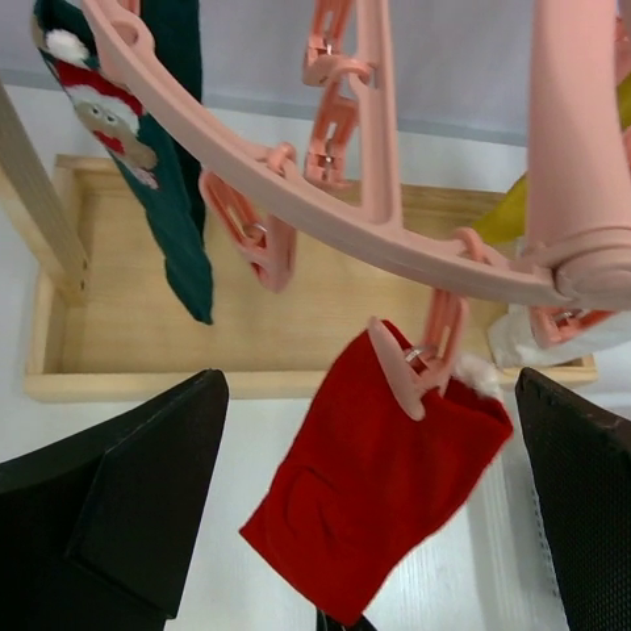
[request] Scanning this photo from bottom to top, which do you reach first, the wooden post @ 1,171 or the red sock @ 370,501?
[reply] the red sock
[request] If x runs from the photo's left edge rightward, is the wooden post @ 1,171's x minus the red sock @ 370,501's x positive?
[reply] no
[request] If the arm picks up the red sock @ 370,501 and sets it down on the wooden post @ 1,171, is its sideways motion in the image rightward?
[reply] no
